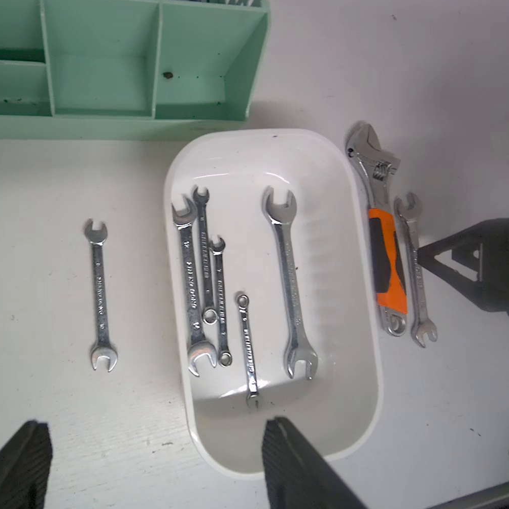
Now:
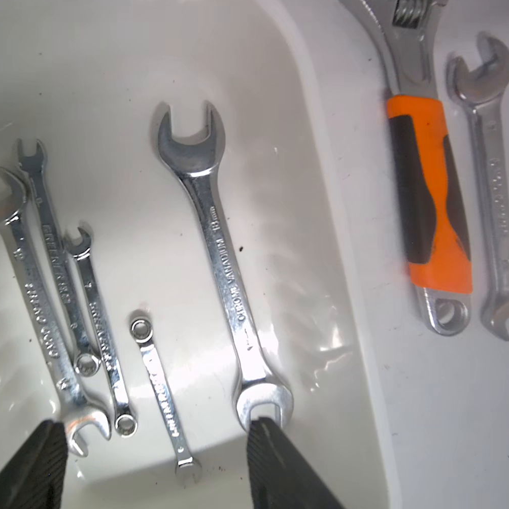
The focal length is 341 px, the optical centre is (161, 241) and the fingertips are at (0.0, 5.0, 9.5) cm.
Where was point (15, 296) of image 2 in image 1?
[180, 268]
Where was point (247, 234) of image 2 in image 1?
[302, 260]
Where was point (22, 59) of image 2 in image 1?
[229, 152]
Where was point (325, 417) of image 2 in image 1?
[339, 368]
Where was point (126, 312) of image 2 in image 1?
[234, 291]
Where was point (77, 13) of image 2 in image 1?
[267, 142]
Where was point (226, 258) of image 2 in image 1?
[291, 271]
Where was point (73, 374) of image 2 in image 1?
[202, 320]
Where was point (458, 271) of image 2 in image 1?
[401, 300]
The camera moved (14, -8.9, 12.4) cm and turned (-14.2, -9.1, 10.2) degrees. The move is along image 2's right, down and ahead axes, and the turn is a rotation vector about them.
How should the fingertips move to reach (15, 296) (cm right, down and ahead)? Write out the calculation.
Match in image 1: (180, 268)
Lens distortion: small
Without the rotation = (180, 268) rotated by (14.2, 9.1, -10.2) degrees = (233, 174)
Shift in x = 233 - 15 = 218 px
Pixels from centre = 233 - 161 = 72 px
Depth = (focal length * move right - pixels from centre * move ahead) / shift = (341 * 14 - 72 * 12.4) / 218 = (4774 - 892.8) / 218 = 3881.2 / 218 = 17.8 cm
Right of the camera ~ -7.6 cm
Down from the camera ~ 2.7 cm
Offset = (right, down, depth) - fingertips = (-7.6, 2.7, 17.8) - (0.0, 5.0, 9.5) = (-7.6, -2.3, 8.3) cm
Between the fingers? no
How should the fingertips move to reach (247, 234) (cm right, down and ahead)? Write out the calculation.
Match in image 1: (302, 260)
Lens distortion: small
Without the rotation = (302, 260) rotated by (14.2, 9.1, -10.2) degrees = (369, 139)
Shift in x = 369 - 247 = 122 px
Pixels from centre = 369 - 161 = 208 px
Depth = (focal length * move right - pixels from centre * move ahead) / shift = (341 * 14 - 208 * 12.4) / 122 = (4774 - 2579.2) / 122 = 2194.8 / 122 = 18.0 cm
Right of the camera = (x - centre x) * depth / focal length = (247 - 161) * 18.0 / 341 = 4.5 cm
Down from the camera = (y - centre y) * depth / focal length = (234 - 241) * 18.0 / 341 = -0.4 cm
Offset = (right, down, depth) - fingertips = (4.5, -0.4, 18.0) - (0.0, 5.0, 9.5) = (4.5, -5.4, 8.5) cm
Between the fingers? no
